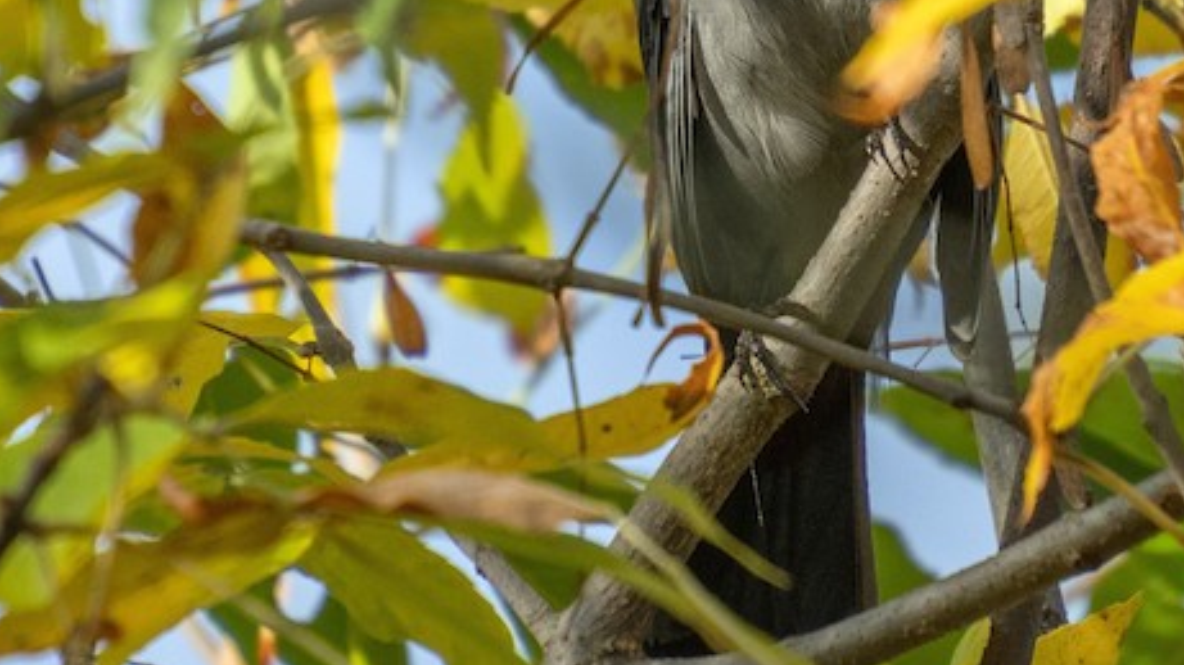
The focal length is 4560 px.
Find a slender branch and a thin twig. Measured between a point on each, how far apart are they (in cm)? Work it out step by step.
Slender branch: at (306, 14), depth ≈ 73.4 cm
Thin twig: at (615, 291), depth ≈ 89.9 cm
Gap in the image plane ≈ 8.3 cm
Depth gap = 89.9 − 73.4 = 16.5 cm
Total distance = √(gap in the image plane² + depth gap²) = √(8.3² + 16.5²) = 18.5 cm
